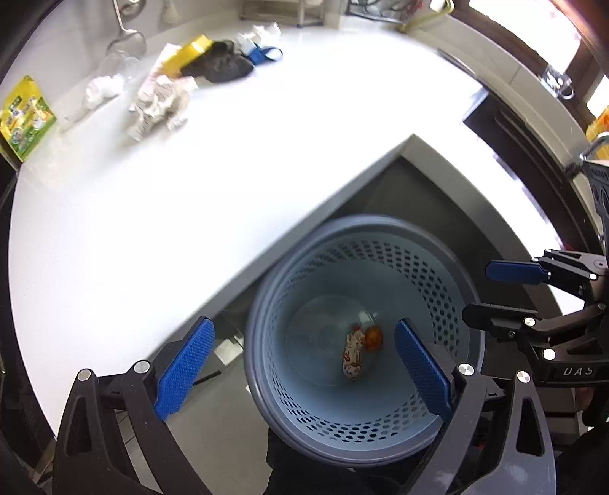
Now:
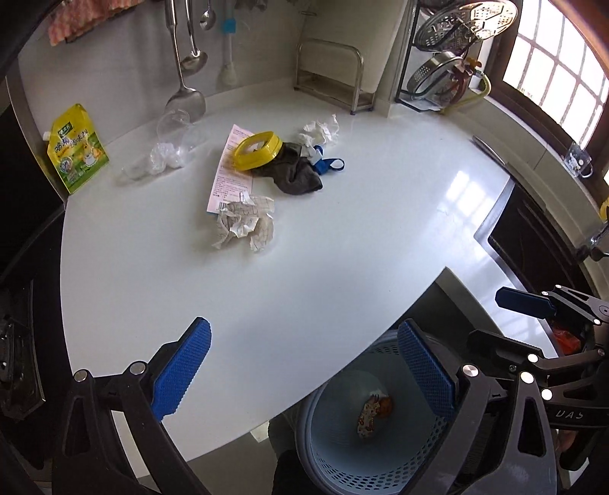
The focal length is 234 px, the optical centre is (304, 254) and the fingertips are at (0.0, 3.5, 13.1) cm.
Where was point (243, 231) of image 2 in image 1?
[159, 109]
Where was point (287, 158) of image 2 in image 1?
[217, 53]
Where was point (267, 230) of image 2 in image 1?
[185, 106]
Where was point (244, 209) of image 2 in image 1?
[162, 92]
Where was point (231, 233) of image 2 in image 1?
[146, 115]
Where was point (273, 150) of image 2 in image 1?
[200, 47]
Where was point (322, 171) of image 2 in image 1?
[258, 61]
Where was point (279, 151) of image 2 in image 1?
[209, 48]
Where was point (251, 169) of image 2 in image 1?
[180, 71]
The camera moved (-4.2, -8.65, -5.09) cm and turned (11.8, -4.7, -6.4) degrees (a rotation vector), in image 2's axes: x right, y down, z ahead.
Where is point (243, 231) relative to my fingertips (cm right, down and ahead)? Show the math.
Match in image 1: (159, 109)
Lens distortion: too large to triangulate
Depth by eye ≈ 23.9 cm
Right of the camera ≈ -6.4 cm
Down from the camera ≈ -2.5 cm
Offset = (right, down, depth) - fingertips = (-6.4, -2.5, 23.9) - (0.0, 3.5, 13.1) = (-6.4, -6.0, 10.8) cm
Would the fingertips close on that exact spot? no
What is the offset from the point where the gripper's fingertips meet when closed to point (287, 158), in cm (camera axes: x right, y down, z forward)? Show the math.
Match in image 1: (217, 53)
Lens distortion: too large to triangulate
Depth by eye ≈ 30.6 cm
Right of the camera ≈ -2.4 cm
Down from the camera ≈ -13.4 cm
Offset = (right, down, depth) - fingertips = (-2.4, -13.4, 30.6) - (0.0, 3.5, 13.1) = (-2.4, -16.9, 17.5) cm
Would the fingertips close on that exact spot? no
